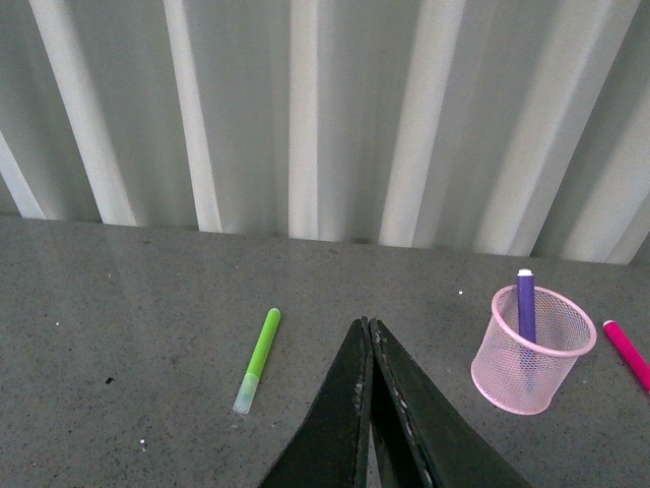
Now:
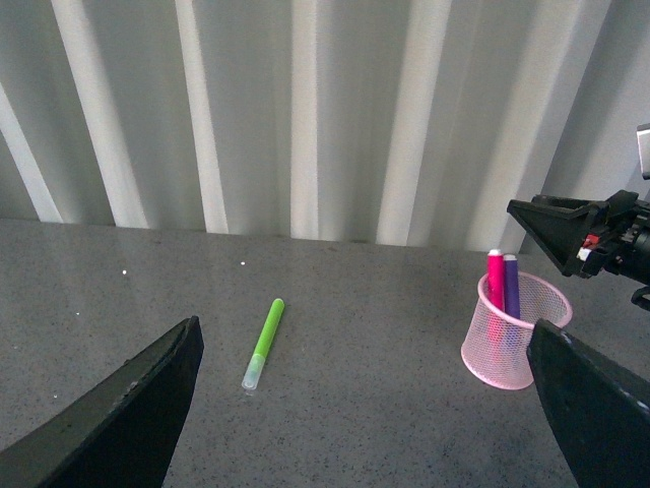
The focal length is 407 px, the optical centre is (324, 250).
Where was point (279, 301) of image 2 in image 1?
[275, 311]
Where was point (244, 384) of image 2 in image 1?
[235, 408]
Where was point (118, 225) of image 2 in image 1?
[104, 222]
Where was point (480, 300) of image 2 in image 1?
[494, 319]
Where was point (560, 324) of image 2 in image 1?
[583, 350]
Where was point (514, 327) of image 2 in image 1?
[530, 351]
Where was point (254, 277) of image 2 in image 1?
[248, 282]
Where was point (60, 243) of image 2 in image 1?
[42, 242]
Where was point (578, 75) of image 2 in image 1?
[605, 67]
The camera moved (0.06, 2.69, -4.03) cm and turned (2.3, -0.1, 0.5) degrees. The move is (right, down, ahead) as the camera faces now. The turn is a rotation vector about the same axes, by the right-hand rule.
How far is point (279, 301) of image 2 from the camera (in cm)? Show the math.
In image 1: (275, 311)
Lens distortion: small
With the camera's turn undone = (275, 311) rotated by (-2.3, 0.1, -0.5) degrees = (276, 328)
Shift in y = 328 - 301 = 27 px
Pixels from centre = 328 - 250 = 78 px
Depth = (focal length × move down - pixels from centre × move ahead) / shift = (407 × 2.69 - 78 × (-4.03)) / 27 = (1094.83 - (-314.34)) / 27 = 1409.17 / 27 = 52.2 cm
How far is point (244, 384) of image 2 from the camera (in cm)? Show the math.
In image 1: (235, 408)
Lens distortion: small
With the camera's turn undone = (235, 408) rotated by (-2.3, 0.1, -0.5) degrees = (236, 428)
Shift in y = 428 - 384 = 44 px
Pixels from centre = 428 - 250 = 178 px
Depth = (focal length × move down - pixels from centre × move ahead) / shift = (407 × 2.69 - 178 × (-4.03)) / 44 = (1094.83 - (-717.34)) / 44 = 1812.17 / 44 = 41.2 cm
